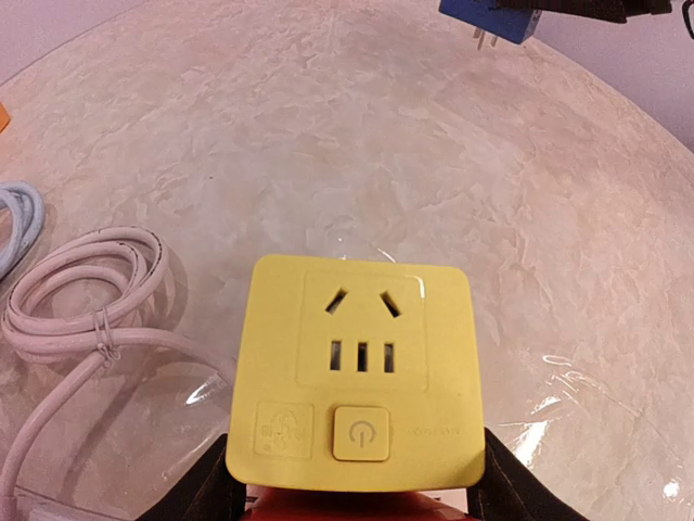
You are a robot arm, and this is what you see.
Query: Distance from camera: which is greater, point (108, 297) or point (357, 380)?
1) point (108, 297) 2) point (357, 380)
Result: 1
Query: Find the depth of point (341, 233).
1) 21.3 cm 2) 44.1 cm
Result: 1
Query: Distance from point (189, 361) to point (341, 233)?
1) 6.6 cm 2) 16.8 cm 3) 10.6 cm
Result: 3
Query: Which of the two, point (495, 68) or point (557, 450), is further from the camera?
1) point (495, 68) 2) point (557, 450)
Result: 1
